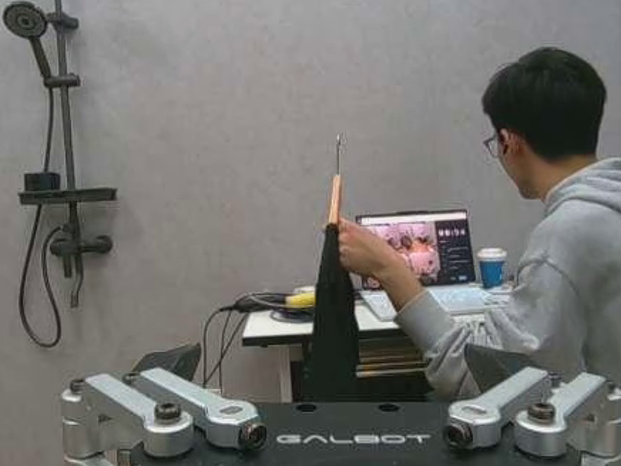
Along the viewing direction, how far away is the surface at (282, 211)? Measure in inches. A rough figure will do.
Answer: Looks like 73 in.
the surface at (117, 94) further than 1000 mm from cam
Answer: Yep
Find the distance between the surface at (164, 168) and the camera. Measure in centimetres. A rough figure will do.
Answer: Estimated at 182 cm.
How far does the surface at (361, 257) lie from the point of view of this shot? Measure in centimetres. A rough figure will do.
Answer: Its depth is about 90 cm.
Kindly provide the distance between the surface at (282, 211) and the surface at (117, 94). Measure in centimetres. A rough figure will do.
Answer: My estimate is 66 cm.
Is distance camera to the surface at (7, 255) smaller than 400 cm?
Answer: Yep
